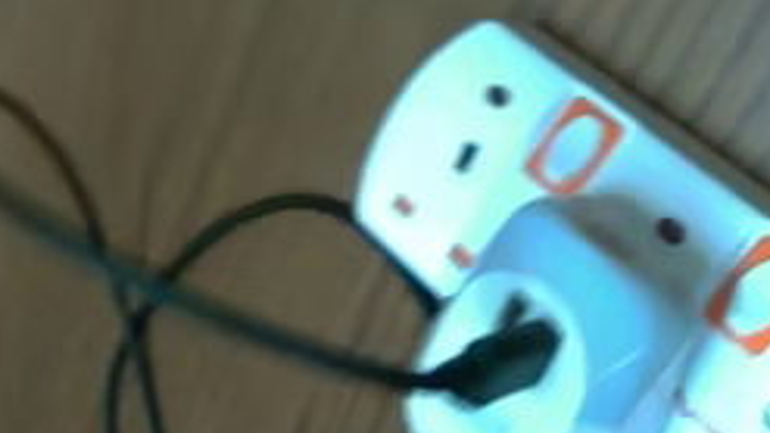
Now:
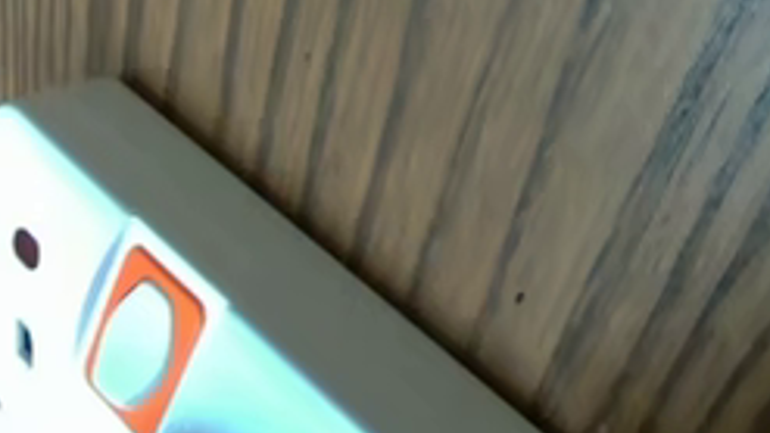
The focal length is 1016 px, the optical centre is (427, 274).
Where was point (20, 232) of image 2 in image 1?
[495, 86]
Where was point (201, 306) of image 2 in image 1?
[621, 127]
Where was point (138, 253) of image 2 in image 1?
[581, 100]
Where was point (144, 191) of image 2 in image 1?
[578, 73]
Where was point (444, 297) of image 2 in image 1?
[748, 142]
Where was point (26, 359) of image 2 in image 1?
[461, 168]
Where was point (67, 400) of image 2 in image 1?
[499, 187]
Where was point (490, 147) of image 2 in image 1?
out of view
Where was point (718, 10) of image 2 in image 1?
out of view
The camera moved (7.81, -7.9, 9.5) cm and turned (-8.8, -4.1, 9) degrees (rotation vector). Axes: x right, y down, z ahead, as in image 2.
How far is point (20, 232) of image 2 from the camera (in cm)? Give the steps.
Same point in image 1: (495, 86)
Lens distortion: small
Without the rotation = (495, 86) rotated by (8.8, 4.1, -9) degrees = (528, -97)
Disparity in x = 528 - 20 = 508 px
Pixels from centre = 528 - 427 = 101 px
Depth = (focal length * move right - pixels from centre * move ahead) / disparity = (1016 * 7.81 - 101 * 9.5) / 508 = (7934.96 - 959.5) / 508 = 6975.46 / 508 = 13.7 cm
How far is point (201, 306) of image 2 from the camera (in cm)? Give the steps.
Same point in image 1: (621, 127)
Lens distortion: small
Without the rotation = (621, 127) rotated by (8.8, 4.1, -9) degrees = (667, -77)
Disparity in x = 667 - 201 = 466 px
Pixels from centre = 667 - 427 = 240 px
Depth = (focal length * move right - pixels from centre * move ahead) / disparity = (1016 * 7.81 - 240 * 9.5) / 466 = (7934.96 - 2280) / 466 = 5654.96 / 466 = 12.1 cm
